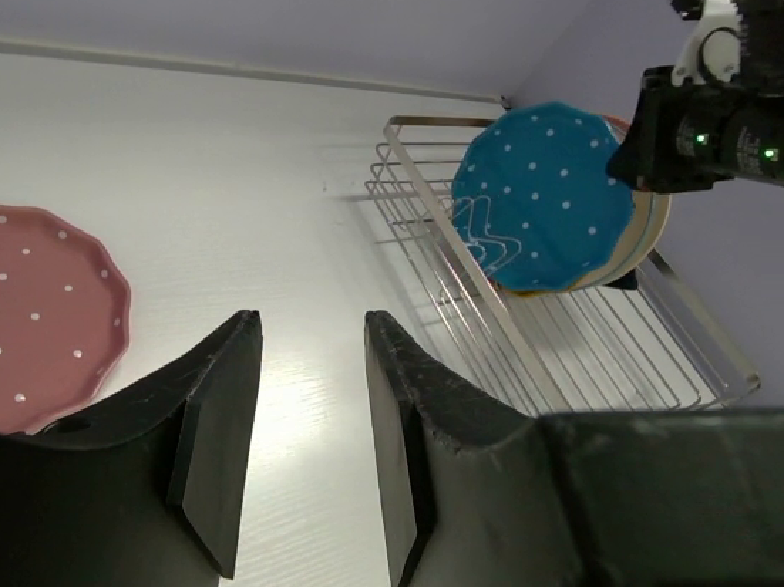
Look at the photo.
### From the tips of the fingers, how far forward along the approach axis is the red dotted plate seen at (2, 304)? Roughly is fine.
Roughly 14 cm.

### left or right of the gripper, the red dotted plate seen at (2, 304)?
Easy: left.

